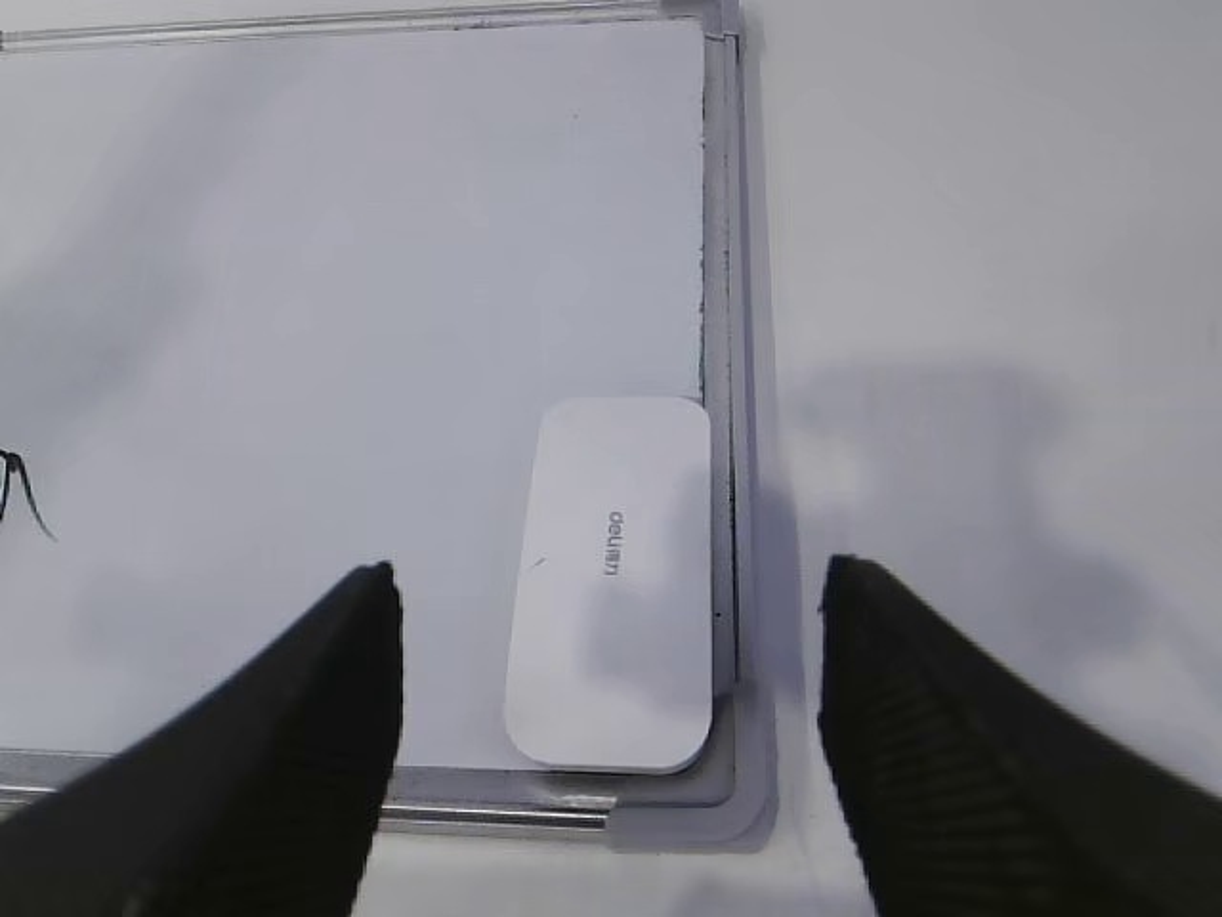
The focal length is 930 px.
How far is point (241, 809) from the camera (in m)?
0.071
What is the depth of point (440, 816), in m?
0.293
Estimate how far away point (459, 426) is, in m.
0.383
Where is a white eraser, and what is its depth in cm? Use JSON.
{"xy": [611, 583], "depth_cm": 29.9}
